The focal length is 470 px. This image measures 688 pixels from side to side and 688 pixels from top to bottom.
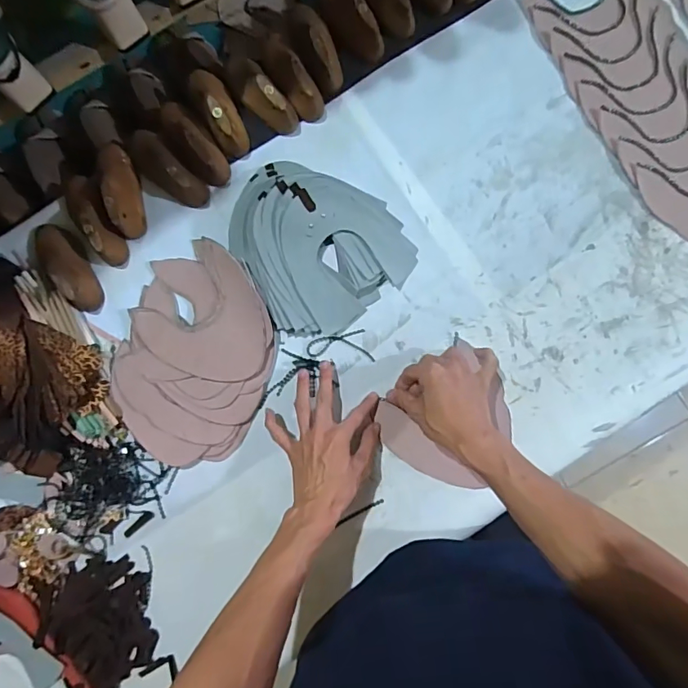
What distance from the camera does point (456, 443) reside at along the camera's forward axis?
469 mm

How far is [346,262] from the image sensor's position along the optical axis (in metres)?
0.595

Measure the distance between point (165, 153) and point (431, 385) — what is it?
0.461m

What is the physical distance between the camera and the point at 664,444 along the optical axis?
4.325ft

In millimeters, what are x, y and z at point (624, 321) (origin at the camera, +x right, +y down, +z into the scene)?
(358, -29, 596)

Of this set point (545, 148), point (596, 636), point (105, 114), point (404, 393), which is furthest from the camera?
point (105, 114)

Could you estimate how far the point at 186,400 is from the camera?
0.610 m

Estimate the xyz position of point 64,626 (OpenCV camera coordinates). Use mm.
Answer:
(-339, 342, 567)

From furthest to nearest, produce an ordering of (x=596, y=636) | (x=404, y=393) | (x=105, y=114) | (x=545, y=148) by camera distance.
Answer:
(x=105, y=114) > (x=545, y=148) > (x=404, y=393) > (x=596, y=636)

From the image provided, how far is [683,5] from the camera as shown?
2.094 ft

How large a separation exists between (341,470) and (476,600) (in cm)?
18.9

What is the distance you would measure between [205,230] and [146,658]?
55.4cm

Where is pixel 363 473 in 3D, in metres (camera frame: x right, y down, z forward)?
(0.022, 0.147, 0.532)

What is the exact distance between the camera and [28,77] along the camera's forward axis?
0.526m

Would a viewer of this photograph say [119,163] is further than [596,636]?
Yes

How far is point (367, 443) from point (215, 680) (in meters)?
0.286

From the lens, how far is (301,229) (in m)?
0.575

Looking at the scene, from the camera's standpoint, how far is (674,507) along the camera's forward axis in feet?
4.182

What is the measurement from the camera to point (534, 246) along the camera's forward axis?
619 millimetres

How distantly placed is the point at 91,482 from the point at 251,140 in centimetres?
50.1

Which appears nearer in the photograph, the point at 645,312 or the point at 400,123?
the point at 645,312

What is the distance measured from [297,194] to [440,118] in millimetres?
254
